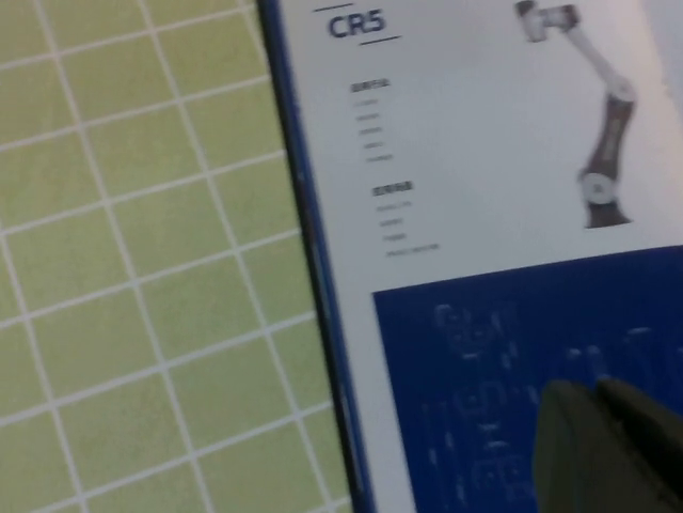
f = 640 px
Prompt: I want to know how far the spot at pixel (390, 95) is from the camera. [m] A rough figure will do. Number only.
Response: 0.36

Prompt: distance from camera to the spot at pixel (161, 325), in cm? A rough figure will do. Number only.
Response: 33

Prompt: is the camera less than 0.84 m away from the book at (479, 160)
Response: yes

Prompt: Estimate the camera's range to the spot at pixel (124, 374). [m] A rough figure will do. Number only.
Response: 0.32

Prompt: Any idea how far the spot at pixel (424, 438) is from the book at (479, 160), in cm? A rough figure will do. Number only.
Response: 15

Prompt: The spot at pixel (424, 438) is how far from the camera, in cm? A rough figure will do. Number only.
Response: 31

